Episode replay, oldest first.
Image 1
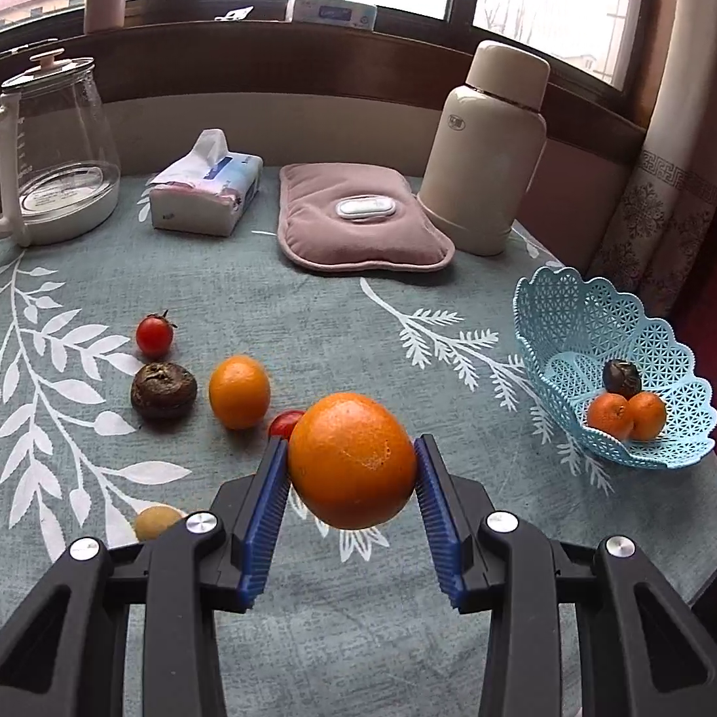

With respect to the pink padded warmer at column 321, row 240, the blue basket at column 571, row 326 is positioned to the right in the frame.
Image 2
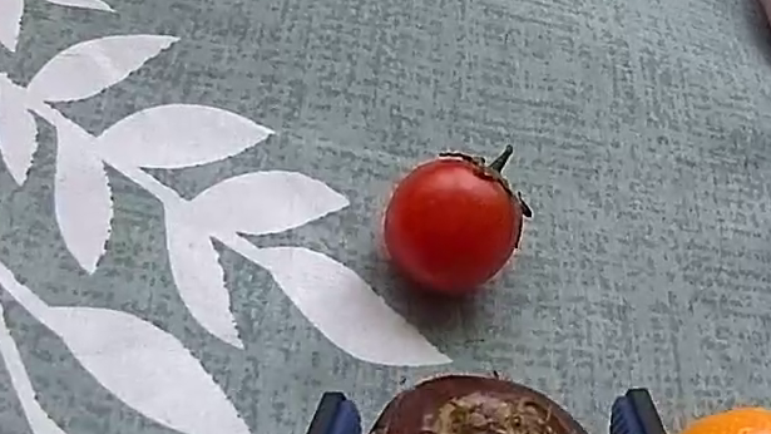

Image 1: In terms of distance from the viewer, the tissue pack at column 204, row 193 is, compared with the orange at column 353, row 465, farther.
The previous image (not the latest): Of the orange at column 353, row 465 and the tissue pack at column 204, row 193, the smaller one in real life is the orange.
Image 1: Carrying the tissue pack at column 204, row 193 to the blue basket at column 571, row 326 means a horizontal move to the right in the frame.
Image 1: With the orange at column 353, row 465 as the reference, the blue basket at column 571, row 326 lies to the right in the picture.
